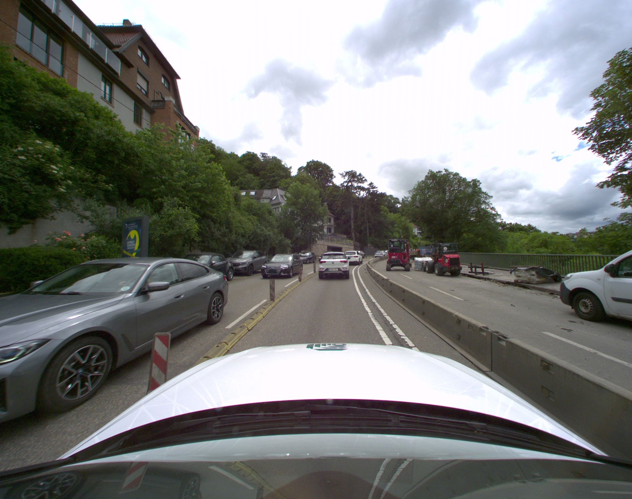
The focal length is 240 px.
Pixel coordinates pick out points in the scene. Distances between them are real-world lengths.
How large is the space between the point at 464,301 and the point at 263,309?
5.86m

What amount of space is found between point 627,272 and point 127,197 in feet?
77.4

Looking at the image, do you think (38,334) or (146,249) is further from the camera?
(146,249)

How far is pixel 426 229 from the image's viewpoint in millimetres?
44827

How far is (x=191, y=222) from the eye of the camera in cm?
1284

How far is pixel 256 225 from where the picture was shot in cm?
2401

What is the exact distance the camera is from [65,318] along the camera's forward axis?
2687 millimetres

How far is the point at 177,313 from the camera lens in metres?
4.07

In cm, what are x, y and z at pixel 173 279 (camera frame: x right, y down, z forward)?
(-231, 48, 404)

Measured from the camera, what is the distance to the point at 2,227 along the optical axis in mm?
8571

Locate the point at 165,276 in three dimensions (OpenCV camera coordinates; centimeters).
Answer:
(-249, 45, 414)

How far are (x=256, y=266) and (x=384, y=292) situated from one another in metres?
10.2

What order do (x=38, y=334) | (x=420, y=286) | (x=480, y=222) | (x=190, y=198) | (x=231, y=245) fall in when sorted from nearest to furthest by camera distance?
(x=38, y=334), (x=420, y=286), (x=190, y=198), (x=231, y=245), (x=480, y=222)

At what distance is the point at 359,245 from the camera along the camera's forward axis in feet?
217

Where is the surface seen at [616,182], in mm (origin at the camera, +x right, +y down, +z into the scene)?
(10958, -2391, 8565)

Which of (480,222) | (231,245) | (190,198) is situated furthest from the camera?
(480,222)

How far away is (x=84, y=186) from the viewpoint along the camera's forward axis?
11.8m

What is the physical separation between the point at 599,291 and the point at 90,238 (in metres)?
16.8

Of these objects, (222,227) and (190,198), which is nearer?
(190,198)

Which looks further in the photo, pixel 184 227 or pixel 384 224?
pixel 384 224

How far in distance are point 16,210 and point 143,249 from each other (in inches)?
218

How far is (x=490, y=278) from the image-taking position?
12278 millimetres

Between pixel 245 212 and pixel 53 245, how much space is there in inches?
764
